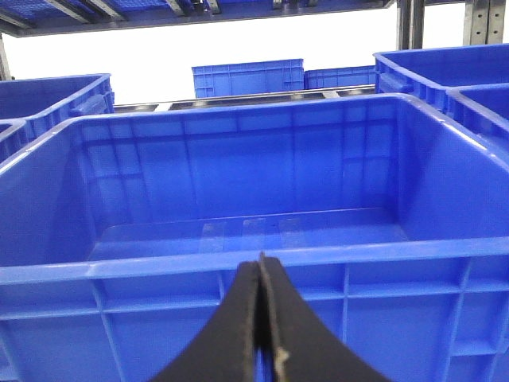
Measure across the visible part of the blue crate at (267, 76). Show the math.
Real size ≈ 42.1 cm
Opposite edges: (194, 82), (303, 74)
Size in pixels = √((303 - 194)² + (82 - 74)²) = 109 px
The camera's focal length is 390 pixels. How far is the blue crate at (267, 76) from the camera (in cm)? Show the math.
Distance from the camera = focal length × real size / size in pixels = 390 × 42.1 / 109 = 150.6 cm
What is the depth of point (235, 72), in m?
1.506
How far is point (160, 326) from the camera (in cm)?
22.8
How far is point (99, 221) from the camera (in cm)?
53.3
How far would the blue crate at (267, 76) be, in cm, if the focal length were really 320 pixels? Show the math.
Distance from the camera = focal length × real size / size in pixels = 320 × 42.1 / 109 = 123.6 cm
